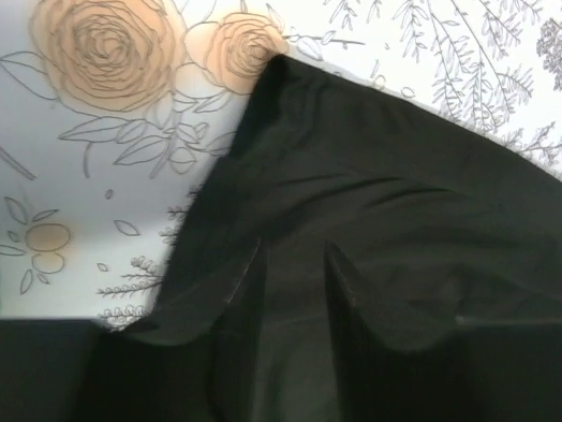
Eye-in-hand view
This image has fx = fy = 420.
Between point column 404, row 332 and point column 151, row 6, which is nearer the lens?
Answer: Point column 404, row 332.
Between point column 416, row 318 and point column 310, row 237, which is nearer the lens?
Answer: Point column 416, row 318.
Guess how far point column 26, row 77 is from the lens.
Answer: Approximately 115 mm.
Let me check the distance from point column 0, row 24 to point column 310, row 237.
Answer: Approximately 130 mm.
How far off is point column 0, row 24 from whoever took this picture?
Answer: Approximately 107 mm.
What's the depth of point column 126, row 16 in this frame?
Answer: Approximately 117 mm.
